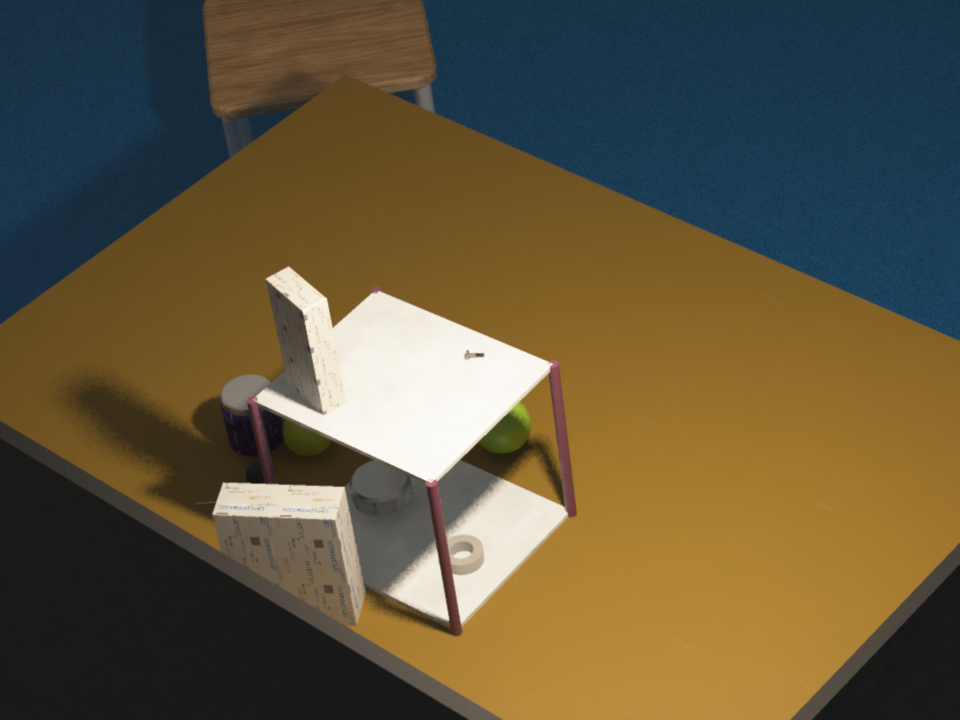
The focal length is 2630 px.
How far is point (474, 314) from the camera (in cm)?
393.0
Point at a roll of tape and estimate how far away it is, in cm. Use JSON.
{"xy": [469, 561], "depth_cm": 350.6}
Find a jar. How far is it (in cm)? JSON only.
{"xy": [241, 419], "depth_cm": 369.5}
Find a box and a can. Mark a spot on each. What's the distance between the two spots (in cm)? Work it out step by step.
Box: at (295, 542), depth: about 338.7 cm
Can: at (379, 489), depth: about 360.7 cm
Gap across the image: about 11.5 cm
Depth gap = 360.7 - 338.7 = 22.0 cm
Distance = sqrt(gap across the image^2 + depth gap^2) = sqrt(11.5^2 + 22.0^2) = 24.8 cm
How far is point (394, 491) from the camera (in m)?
3.601
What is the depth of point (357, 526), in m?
3.607
